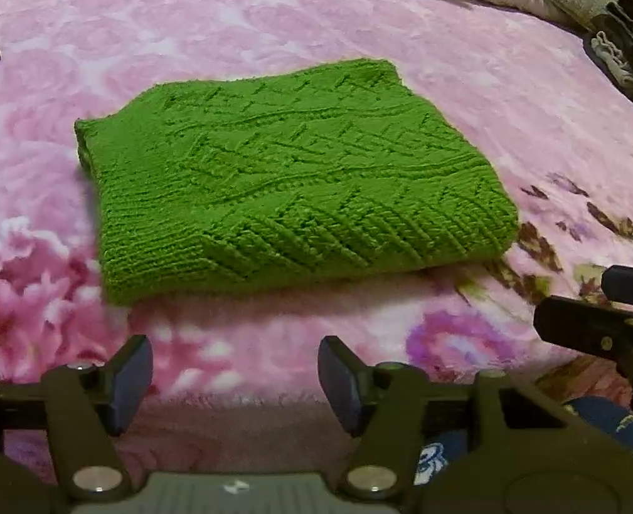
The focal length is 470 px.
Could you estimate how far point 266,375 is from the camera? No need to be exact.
about 25 centimetres
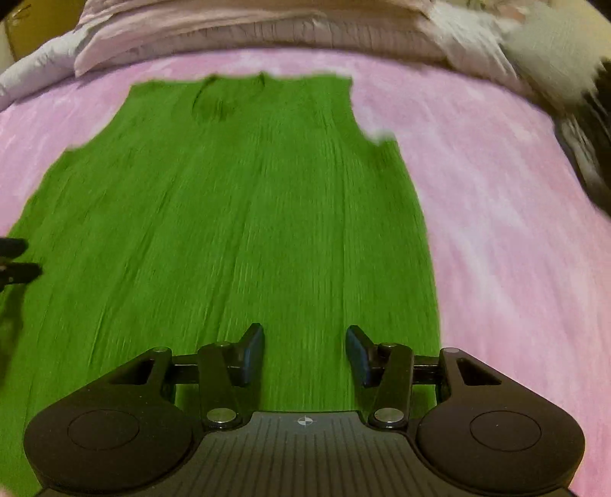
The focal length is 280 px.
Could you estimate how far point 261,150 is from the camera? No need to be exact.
about 26 centimetres
